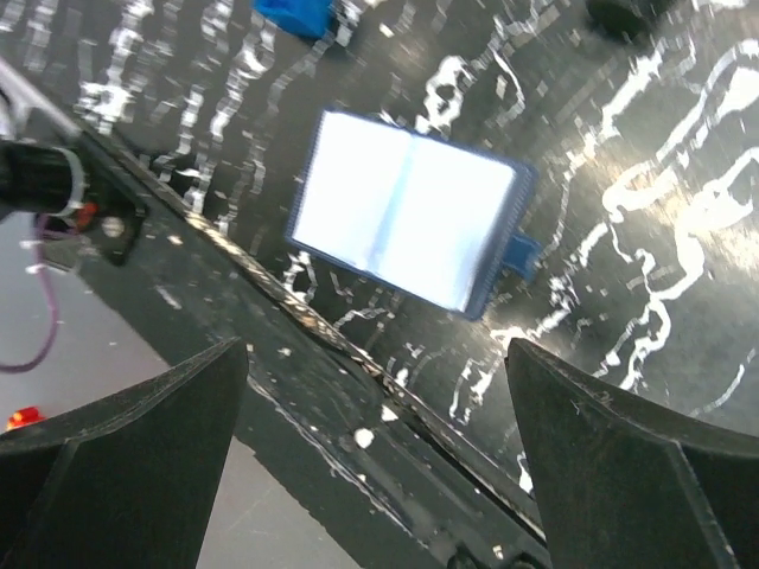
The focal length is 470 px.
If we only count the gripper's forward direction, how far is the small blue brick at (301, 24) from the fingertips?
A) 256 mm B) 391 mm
A

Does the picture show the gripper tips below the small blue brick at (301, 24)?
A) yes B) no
A

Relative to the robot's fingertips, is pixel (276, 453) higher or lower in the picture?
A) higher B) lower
B

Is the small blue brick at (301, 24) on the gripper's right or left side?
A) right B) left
B

